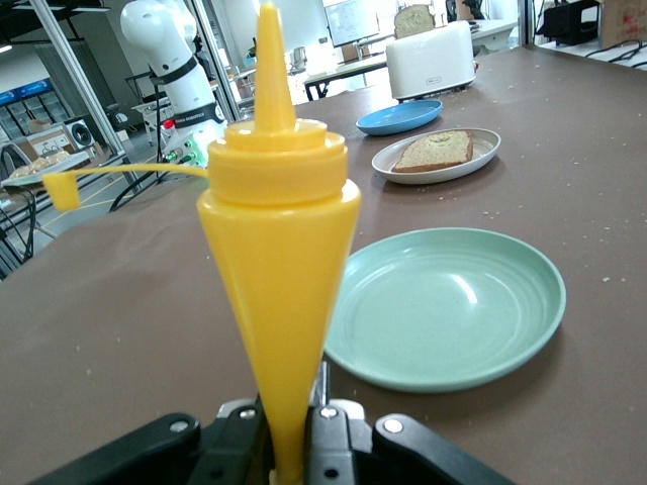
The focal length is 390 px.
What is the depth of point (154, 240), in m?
0.662
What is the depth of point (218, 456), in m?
0.092
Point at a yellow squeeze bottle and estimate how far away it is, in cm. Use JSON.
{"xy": [279, 207], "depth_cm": 9.1}
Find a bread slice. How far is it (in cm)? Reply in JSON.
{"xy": [446, 149], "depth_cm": 61.7}
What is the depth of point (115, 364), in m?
0.387
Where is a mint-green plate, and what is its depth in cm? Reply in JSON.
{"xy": [443, 310], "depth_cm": 32.7}
